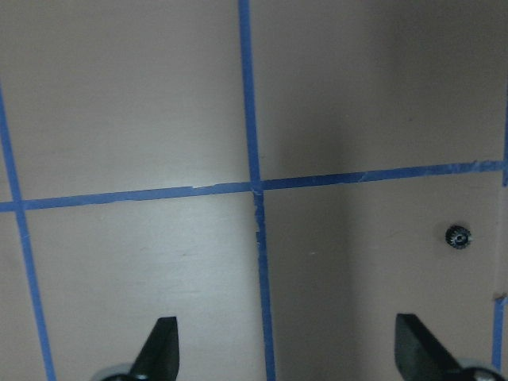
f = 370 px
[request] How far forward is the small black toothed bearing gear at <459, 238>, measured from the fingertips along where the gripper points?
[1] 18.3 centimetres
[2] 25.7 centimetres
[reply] 1
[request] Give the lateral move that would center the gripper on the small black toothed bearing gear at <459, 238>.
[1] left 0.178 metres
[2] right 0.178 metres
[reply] 2
